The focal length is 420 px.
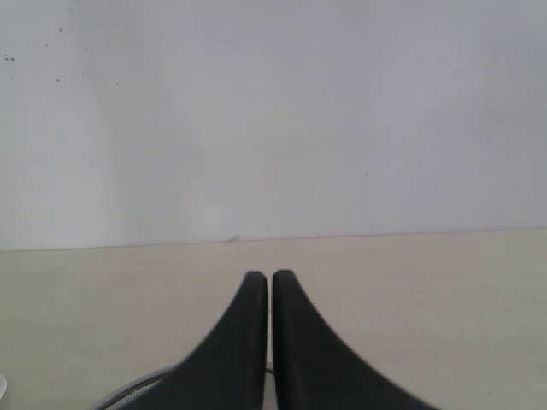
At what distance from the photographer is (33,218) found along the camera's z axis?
2.376 feet

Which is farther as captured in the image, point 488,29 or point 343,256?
point 343,256

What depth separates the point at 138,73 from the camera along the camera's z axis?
587 mm

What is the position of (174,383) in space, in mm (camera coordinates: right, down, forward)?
(-15, 30, 65)

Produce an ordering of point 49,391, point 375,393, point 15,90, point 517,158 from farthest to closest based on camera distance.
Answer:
point 15,90
point 517,158
point 49,391
point 375,393

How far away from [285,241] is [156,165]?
234 mm

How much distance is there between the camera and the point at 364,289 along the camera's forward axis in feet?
1.721

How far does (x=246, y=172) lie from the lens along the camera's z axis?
62.9 cm

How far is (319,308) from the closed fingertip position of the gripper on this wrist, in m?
0.401

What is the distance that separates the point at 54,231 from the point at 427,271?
60.4 centimetres

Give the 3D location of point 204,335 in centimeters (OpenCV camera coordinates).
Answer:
(-7.8, 17.1, 48.5)

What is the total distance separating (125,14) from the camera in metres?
0.556

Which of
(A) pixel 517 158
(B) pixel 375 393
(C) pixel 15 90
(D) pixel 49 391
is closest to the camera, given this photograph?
(B) pixel 375 393

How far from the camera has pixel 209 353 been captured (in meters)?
0.075

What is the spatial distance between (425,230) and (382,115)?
18.7 centimetres

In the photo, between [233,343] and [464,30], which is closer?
[233,343]

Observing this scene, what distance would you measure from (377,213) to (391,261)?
80 millimetres

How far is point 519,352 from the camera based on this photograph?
39.7 cm

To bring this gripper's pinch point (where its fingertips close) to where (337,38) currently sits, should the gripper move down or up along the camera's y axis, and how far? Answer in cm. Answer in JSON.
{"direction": "up", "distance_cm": 21.6}

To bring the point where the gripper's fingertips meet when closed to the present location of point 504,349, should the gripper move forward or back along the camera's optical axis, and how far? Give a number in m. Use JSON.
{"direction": "forward", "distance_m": 0.283}

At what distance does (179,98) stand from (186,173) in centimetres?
11.6

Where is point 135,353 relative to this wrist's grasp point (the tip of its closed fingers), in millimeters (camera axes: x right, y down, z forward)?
(-152, 155, 353)

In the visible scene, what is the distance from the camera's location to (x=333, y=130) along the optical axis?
0.581 meters

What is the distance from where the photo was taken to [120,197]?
68.1cm

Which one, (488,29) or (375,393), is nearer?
(375,393)

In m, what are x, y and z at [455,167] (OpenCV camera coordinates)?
(0.250, -0.024, 0.577)

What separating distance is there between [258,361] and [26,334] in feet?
1.880
